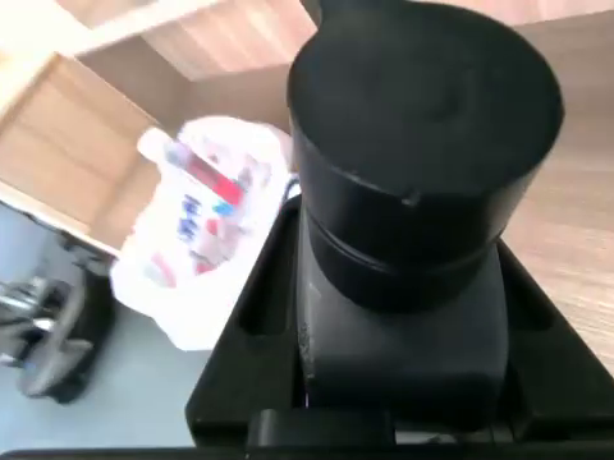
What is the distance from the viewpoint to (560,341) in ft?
0.247

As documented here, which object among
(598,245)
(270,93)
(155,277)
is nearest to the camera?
(598,245)

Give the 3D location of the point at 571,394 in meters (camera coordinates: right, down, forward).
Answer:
(0.044, 0.028, 0.066)

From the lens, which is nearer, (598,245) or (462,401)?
(462,401)

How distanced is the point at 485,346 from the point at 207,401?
0.047 meters

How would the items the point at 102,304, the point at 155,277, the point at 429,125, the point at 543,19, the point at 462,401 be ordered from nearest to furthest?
the point at 429,125, the point at 462,401, the point at 543,19, the point at 155,277, the point at 102,304

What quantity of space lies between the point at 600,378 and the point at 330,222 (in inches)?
2.18

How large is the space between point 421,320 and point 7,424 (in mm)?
2766

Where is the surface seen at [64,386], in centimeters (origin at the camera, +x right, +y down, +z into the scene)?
(-105.4, 68.6, 190.7)

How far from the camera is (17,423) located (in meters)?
2.140

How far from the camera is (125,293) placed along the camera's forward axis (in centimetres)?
62.4

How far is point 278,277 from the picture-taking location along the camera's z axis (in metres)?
0.095

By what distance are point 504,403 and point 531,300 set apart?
0.023 metres

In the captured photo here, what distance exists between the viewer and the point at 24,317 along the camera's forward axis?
6.571 feet

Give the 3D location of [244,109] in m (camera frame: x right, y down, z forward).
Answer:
(-0.132, -0.262, 0.920)

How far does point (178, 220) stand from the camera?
2.272ft

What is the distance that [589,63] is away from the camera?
46.9 cm

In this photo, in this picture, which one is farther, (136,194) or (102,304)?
(102,304)

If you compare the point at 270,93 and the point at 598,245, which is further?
the point at 270,93

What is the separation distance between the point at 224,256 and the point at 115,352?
62.48 inches

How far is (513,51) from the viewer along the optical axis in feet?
0.179

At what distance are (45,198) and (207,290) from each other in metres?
0.629

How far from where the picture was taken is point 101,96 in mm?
1018
